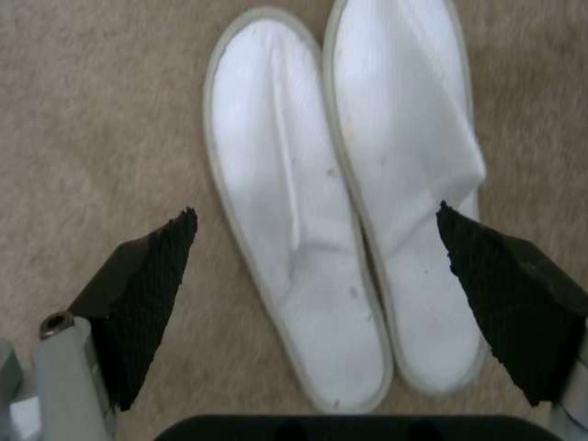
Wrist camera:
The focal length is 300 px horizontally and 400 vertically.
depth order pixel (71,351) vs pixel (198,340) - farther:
pixel (198,340)
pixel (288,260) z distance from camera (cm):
23.6
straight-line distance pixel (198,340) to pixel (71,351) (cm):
22.3
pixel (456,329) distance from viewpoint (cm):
24.7
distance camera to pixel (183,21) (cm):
24.3
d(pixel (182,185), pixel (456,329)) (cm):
24.9
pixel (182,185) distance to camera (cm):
25.8
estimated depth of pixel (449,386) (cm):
26.2
